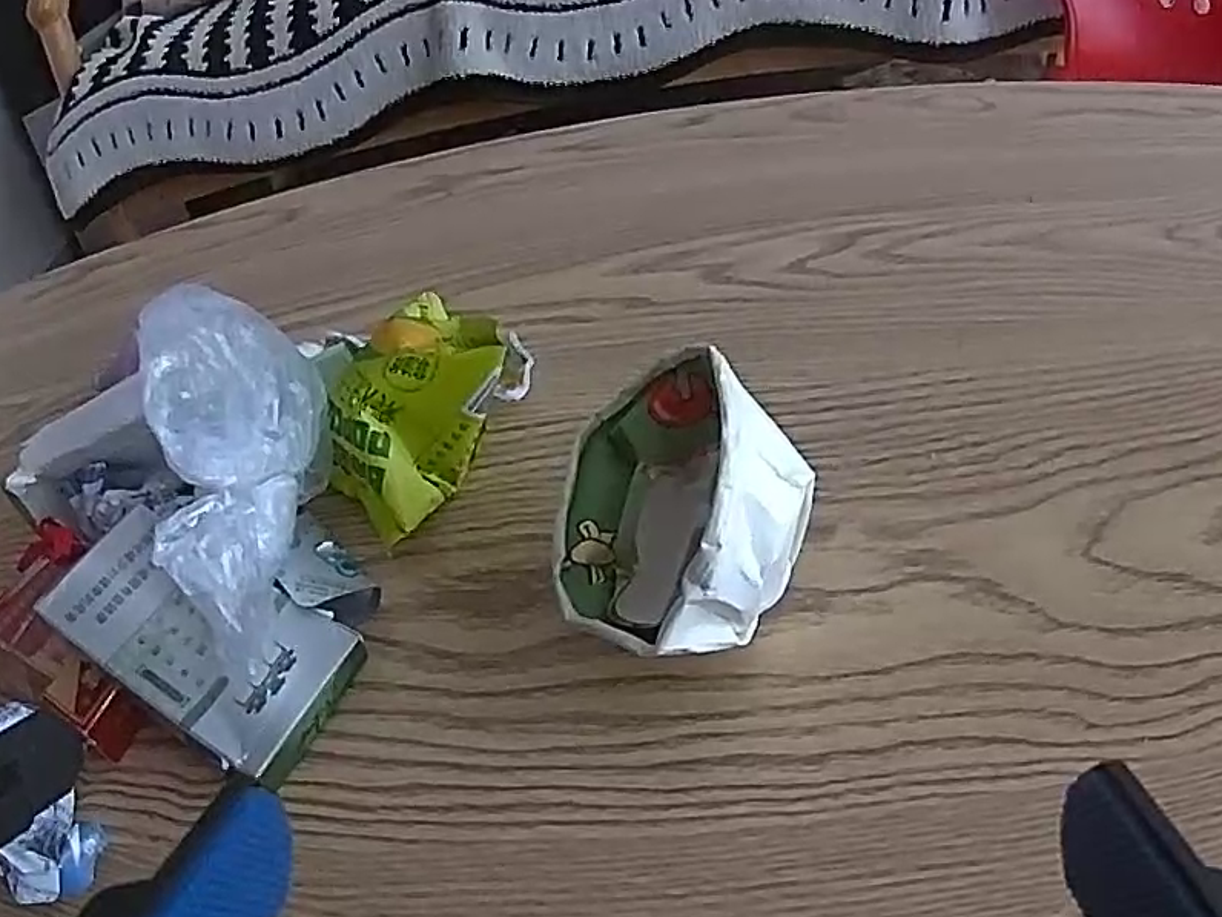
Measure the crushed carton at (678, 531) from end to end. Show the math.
Real span ≈ 7.9 cm
Opposite edges: (646, 655), (726, 355)
Span in pixels = √((726 - 646)² + (655 - 355)²) = 310 px
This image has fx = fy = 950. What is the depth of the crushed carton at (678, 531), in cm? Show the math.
Depth = focal length · real span / span in pixels = 950 · 7.9 / 310 = 24.2 cm
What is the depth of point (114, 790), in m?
0.260
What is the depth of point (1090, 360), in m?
0.335
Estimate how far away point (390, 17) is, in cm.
98.3
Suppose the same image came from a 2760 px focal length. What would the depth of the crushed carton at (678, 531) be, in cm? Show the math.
Depth = focal length · real span / span in pixels = 2760 · 7.9 / 310 = 70.3 cm
